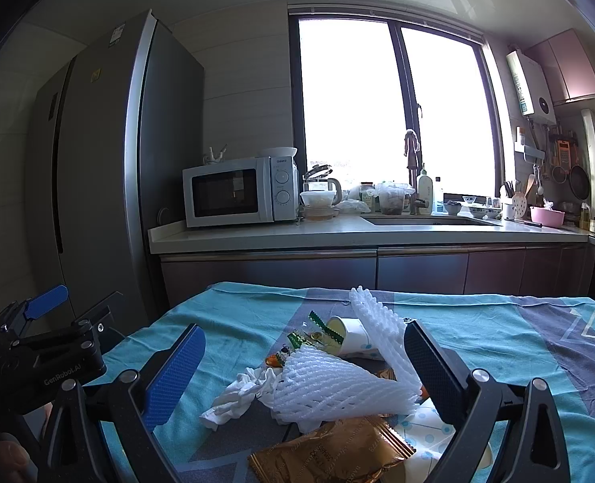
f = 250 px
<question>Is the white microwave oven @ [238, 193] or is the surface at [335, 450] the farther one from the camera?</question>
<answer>The white microwave oven @ [238, 193]</answer>
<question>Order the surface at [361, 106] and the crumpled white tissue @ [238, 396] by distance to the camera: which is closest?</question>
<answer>The crumpled white tissue @ [238, 396]</answer>
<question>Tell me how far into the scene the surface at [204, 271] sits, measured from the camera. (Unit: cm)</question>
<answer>74.8 centimetres</answer>
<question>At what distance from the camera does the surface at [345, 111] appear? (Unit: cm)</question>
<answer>125.8 centimetres</answer>
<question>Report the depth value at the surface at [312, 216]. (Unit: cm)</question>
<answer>102.3 centimetres</answer>
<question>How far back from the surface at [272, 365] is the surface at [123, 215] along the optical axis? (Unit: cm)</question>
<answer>38.1 centimetres</answer>
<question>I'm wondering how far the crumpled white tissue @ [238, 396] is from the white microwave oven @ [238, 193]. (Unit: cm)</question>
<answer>79.9 centimetres</answer>
